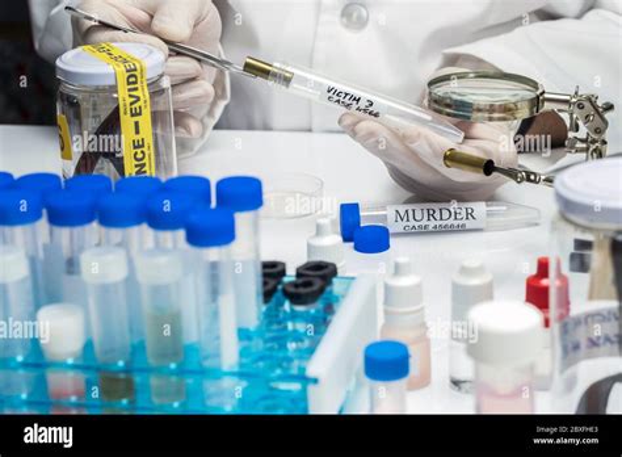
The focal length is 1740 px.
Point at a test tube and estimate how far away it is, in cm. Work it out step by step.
Pixel: (349, 97)
Edge pixels: (244, 63), (462, 134)
Span in pixels = √((462 − 244)² + (134 − 63)²) = 229 px
Real span ≈ 14.0 cm
Depth = focal length × real span ÷ span in pixels = 1740 × 14.0 ÷ 229 = 106.4 cm
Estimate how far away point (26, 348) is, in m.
0.886
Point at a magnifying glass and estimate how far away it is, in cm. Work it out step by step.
Pixel: (520, 105)
Edge pixels: (428, 86), (608, 125)
Span in pixels = √((608 − 428)² + (125 − 86)²) = 184 px
Real span ≈ 10.7 cm
Depth = focal length × real span ÷ span in pixels = 1740 × 10.7 ÷ 184 = 101.2 cm
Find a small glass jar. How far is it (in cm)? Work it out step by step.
Pixel: (103, 116)
Edge pixels: (75, 49), (141, 174)
Span in pixels = √((141 − 75)² + (174 − 49)²) = 141 px
Real span ≈ 8.3 cm
Depth = focal length × real span ÷ span in pixels = 1740 × 8.3 ÷ 141 = 102.4 cm
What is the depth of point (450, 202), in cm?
111.5
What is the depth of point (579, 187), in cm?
83.2
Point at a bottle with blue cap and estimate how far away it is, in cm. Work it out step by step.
Pixel: (215, 285)
Edge pixels: (209, 210), (221, 368)
Span in pixels = √((221 − 209)² + (368 − 210)²) = 158 px
Real span ≈ 7.9 cm
Depth = focal length × real span ÷ span in pixels = 1740 × 7.9 ÷ 158 = 87.0 cm
